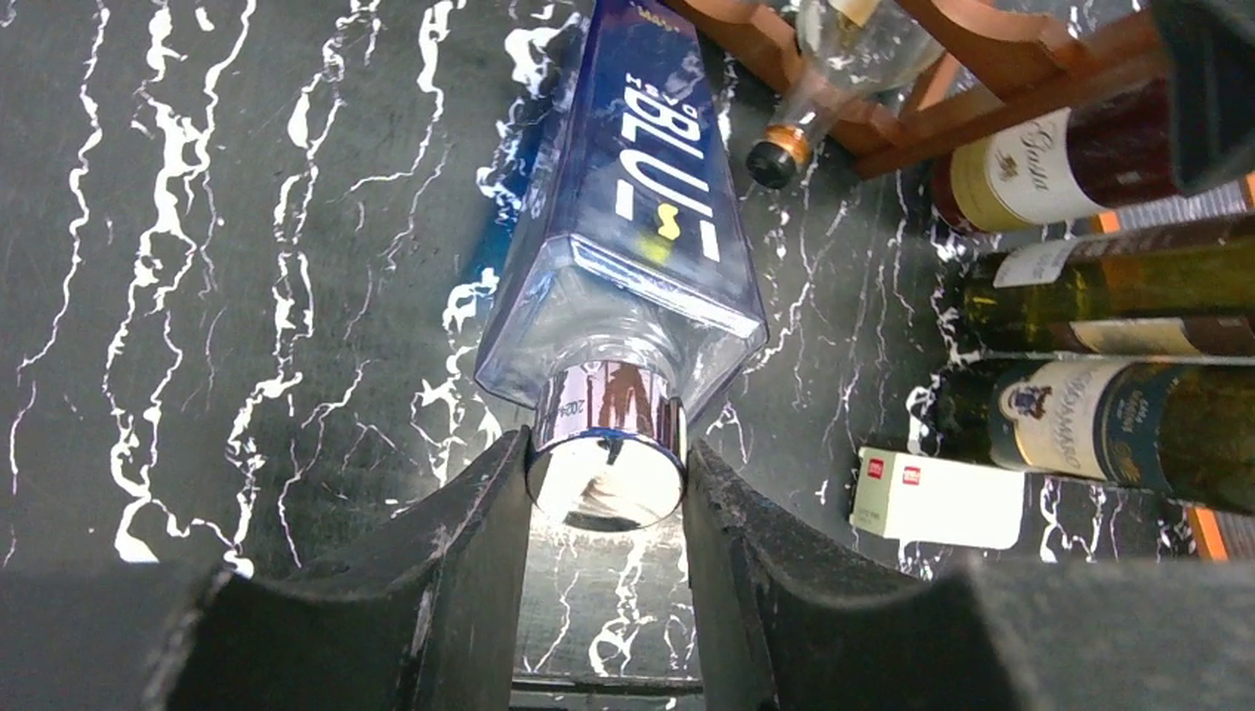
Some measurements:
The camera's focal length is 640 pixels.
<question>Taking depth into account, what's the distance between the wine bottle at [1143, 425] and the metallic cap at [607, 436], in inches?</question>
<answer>13.2 in</answer>
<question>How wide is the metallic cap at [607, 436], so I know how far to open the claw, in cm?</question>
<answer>3.0 cm</answer>
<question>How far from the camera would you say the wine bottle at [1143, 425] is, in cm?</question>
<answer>32.1 cm</answer>
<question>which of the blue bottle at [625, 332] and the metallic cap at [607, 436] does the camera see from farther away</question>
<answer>the blue bottle</answer>
